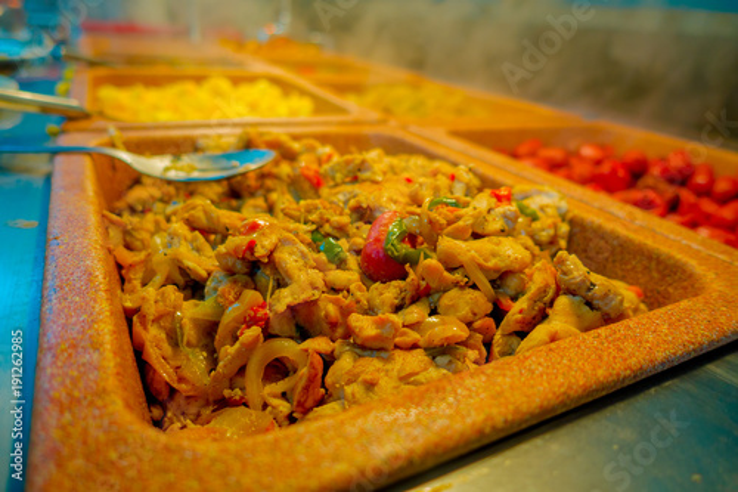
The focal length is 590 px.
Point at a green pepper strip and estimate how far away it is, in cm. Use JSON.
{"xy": [400, 246], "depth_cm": 27.6}
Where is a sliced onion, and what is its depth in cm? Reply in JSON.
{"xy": [263, 362], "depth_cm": 24.7}
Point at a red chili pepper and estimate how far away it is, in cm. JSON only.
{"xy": [380, 254], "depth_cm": 27.9}
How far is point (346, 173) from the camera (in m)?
0.378
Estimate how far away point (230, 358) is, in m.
0.242
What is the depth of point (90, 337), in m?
0.209
